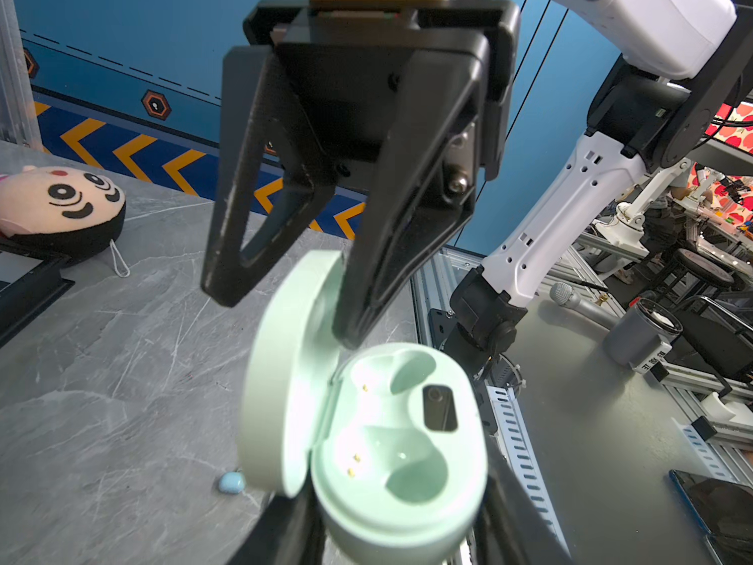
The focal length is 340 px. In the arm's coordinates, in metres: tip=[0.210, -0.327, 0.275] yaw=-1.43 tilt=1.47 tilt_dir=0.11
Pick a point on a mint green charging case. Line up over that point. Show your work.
Mint green charging case: pixel (332, 423)
Where the gripper would land: (396, 452)
Offset right in the image: about -0.021 m
Offset up in the image: about -0.005 m (measured parallel to the ground, though from here the point appears above the landing spot)
Image right, in the arm's axes = (cos(yaw), sin(yaw)) = (cos(-1.43), sin(-1.43)) = (0.140, -0.990)
Image up, in the arm's axes = (-sin(yaw), cos(yaw)) = (0.990, 0.140)
Move = offset right * image right + offset up * image up = -0.021 * (0.140, -0.990) + (-0.005) * (0.990, 0.140) = (-0.008, 0.020) m
New position = tip + move = (0.210, -0.327) + (-0.008, 0.020) = (0.202, -0.307) m
Length of the move = sqrt((-0.008)^2 + 0.020^2) = 0.022 m
Already lined up (within 0.02 m)? 0.022 >= 0.02, so no
